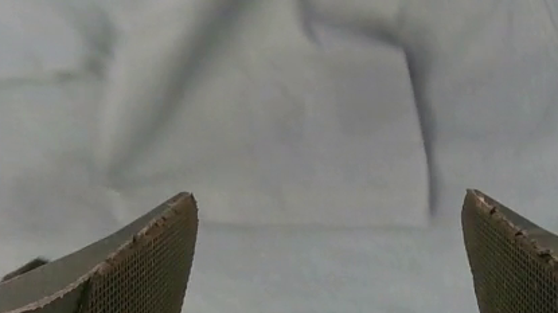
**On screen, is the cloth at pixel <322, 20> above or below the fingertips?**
Above

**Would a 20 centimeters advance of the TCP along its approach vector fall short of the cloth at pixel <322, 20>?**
No

